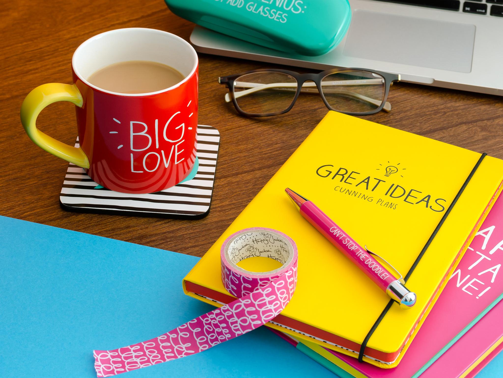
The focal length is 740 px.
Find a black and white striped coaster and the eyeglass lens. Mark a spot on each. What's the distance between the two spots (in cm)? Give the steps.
Black and white striped coaster: at (150, 203), depth ~ 51.9 cm
Eyeglass lens: at (264, 91), depth ~ 62.5 cm
Gap in the image plane ~ 12.3 cm
Depth gap = 62.5 - 51.9 = 10.6 cm
Distance = sqrt(gap in the image plane**2 + depth gap**2) = sqrt(12.3**2 + 10.6**2) = 16.2 cm
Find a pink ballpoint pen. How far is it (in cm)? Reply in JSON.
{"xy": [354, 251], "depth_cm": 44.8}
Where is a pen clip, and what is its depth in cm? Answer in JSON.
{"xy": [385, 261], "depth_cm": 45.1}
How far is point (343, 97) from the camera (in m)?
0.62
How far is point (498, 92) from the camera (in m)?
0.61
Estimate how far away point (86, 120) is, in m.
0.49
